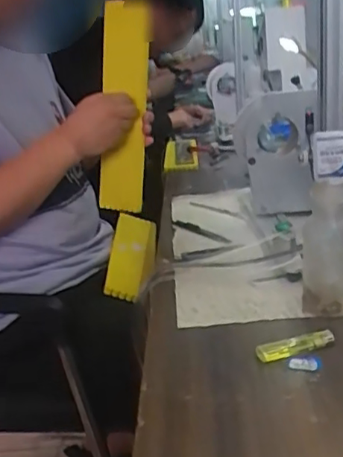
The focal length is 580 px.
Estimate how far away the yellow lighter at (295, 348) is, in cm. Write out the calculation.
Endpoints: (256, 355), (334, 337)
Actual span ≈ 7.9 cm
Span in pixels = sqrt((334 - 256)^2 + (355 - 337)^2) = 80 px
Depth = focal length * actual span / span in pixels = 580 * 7.9 / 80 = 57.3 cm
